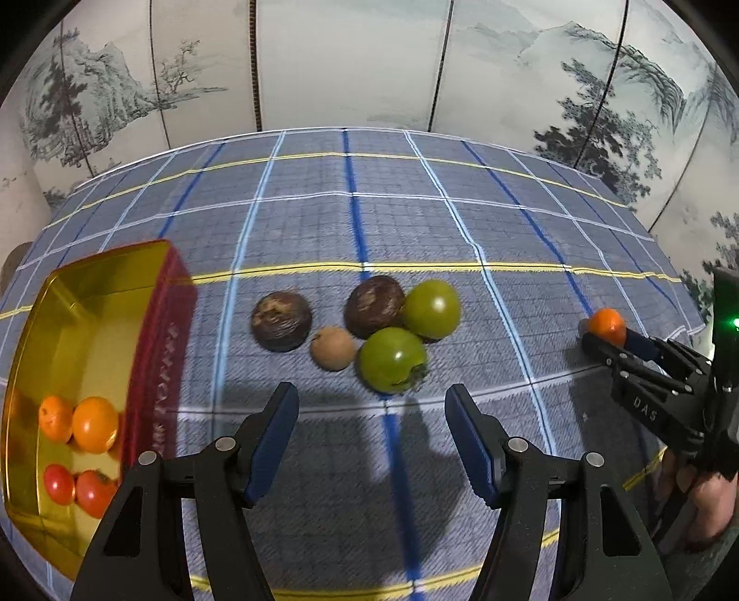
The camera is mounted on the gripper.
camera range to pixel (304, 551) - 0.10 m
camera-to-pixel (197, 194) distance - 0.27 m
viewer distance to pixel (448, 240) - 0.25 m
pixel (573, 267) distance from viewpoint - 0.25 m
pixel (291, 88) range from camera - 0.56 m
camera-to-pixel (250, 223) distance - 0.24 m
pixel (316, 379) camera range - 0.16 m
